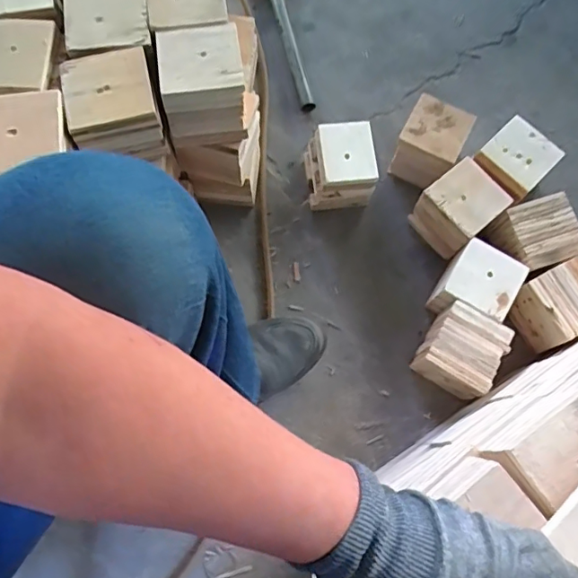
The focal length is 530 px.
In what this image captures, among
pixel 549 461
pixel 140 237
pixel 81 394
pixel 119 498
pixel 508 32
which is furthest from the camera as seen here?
pixel 508 32

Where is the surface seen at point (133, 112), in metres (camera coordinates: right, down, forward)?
(-0.168, -0.190, 0.569)

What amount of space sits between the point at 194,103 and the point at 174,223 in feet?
1.134

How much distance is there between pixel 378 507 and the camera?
314mm

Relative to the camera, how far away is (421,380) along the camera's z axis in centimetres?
76.7

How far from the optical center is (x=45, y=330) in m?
0.216

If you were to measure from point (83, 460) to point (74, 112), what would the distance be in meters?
0.450

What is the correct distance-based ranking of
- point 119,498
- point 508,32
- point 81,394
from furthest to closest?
point 508,32
point 119,498
point 81,394

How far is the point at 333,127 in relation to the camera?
0.795m

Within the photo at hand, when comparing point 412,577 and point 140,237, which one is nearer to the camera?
point 140,237

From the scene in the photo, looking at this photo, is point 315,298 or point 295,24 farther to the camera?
point 295,24

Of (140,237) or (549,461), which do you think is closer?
(140,237)

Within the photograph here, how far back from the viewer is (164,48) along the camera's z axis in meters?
0.619

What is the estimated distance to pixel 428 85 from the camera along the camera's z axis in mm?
955

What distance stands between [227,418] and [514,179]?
66.9 cm

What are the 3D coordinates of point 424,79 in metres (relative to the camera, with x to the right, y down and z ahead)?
(0.246, -0.380, 0.959)

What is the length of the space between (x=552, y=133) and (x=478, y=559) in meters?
0.808

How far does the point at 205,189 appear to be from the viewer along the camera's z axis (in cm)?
79.6

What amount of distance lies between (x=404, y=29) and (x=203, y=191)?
525mm

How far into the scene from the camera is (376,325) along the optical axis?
79.7cm

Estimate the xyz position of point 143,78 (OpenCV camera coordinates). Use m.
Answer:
(-0.162, -0.234, 0.589)

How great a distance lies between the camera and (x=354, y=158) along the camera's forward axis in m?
0.773

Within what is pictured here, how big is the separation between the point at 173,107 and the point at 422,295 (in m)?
0.446
